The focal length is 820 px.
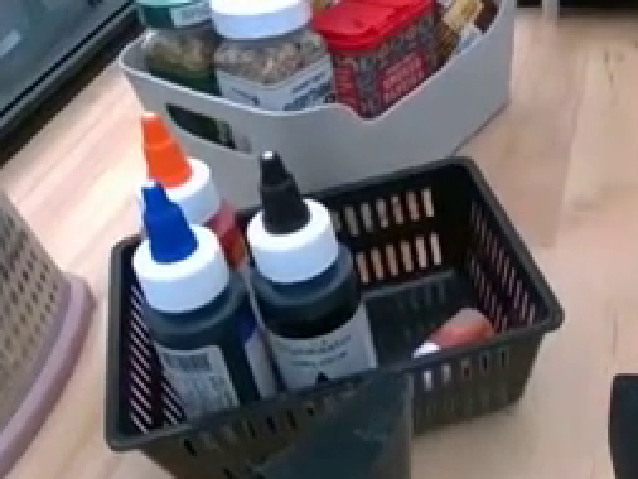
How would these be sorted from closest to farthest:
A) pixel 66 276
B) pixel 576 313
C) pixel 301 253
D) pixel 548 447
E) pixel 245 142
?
pixel 301 253 < pixel 548 447 < pixel 576 313 < pixel 245 142 < pixel 66 276

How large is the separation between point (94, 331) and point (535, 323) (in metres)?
0.214

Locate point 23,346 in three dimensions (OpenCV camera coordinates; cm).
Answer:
(-12.3, 4.6, 36.6)

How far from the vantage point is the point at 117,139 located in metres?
0.534

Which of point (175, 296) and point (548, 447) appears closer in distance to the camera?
point (175, 296)

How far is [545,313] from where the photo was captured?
274 mm

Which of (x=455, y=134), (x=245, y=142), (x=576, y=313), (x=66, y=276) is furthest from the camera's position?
(x=455, y=134)

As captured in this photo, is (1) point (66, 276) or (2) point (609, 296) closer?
(2) point (609, 296)

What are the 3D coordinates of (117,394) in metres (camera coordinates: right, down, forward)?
(-0.066, 0.052, 0.283)

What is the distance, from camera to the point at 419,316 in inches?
13.99

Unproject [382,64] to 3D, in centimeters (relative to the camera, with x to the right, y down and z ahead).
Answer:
(3.3, -8.7, 40.9)

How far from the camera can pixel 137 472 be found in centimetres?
32.5

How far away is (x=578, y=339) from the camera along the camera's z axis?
13.08 inches

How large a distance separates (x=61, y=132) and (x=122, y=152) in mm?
57

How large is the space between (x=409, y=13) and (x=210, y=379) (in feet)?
0.744

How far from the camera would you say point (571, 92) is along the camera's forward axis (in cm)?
48.6

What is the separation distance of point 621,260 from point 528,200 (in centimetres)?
6.6

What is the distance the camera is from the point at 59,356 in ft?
1.230

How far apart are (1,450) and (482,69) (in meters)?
0.299

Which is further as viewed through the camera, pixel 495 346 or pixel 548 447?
pixel 548 447

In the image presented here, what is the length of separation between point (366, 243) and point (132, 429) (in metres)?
0.134

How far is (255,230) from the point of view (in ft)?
0.881

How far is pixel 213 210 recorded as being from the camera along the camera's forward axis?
299mm
